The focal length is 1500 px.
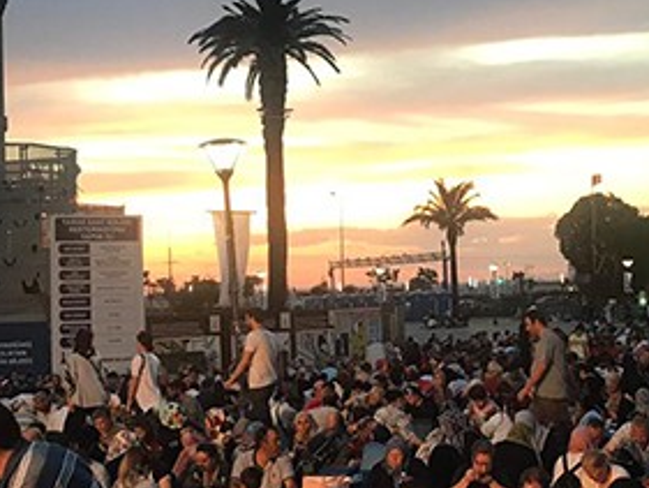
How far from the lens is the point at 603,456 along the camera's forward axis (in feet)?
36.2

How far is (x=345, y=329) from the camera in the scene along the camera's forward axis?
36.2 meters

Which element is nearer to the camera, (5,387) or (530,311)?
(530,311)

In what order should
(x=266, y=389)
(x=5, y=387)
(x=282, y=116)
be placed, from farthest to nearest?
(x=282, y=116), (x=5, y=387), (x=266, y=389)

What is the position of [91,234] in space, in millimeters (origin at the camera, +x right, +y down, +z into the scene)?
(-4137, -157, 26992)

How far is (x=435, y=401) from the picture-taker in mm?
18514

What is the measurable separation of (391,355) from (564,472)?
1486cm

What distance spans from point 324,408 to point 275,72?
35.9m

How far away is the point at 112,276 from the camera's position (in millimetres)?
26720

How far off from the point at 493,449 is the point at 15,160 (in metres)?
66.5

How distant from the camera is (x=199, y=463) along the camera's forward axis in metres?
13.5

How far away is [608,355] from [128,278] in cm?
874

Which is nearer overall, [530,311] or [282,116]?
[530,311]

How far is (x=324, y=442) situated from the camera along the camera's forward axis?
50.8 feet

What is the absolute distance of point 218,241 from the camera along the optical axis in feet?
90.2

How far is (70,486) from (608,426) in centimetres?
1162

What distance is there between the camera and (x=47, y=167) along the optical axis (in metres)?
76.7

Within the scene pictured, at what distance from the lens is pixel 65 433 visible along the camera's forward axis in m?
16.3

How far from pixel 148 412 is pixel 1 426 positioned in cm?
1172

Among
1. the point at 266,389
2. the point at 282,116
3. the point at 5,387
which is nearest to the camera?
the point at 266,389

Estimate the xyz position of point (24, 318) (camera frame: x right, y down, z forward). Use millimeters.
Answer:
(-13846, 3437, 70178)

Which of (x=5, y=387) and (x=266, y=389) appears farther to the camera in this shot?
(x=5, y=387)

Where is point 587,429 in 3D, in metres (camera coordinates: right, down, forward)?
(2.21, 1.55, 12.43)
